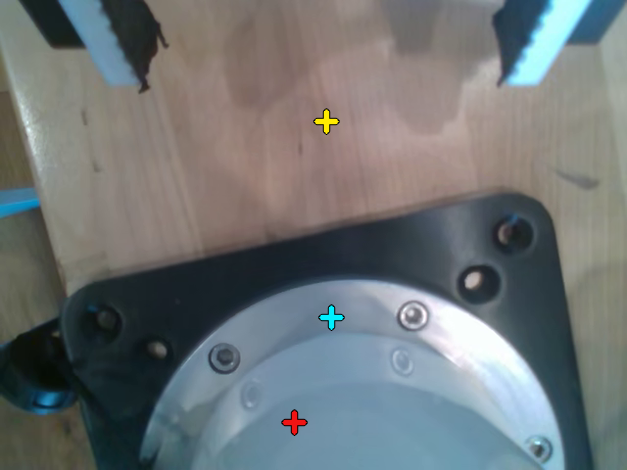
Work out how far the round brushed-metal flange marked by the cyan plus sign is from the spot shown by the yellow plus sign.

57 mm

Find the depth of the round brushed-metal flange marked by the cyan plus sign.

152 mm

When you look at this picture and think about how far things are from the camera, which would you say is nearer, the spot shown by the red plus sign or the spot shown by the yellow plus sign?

the spot shown by the red plus sign

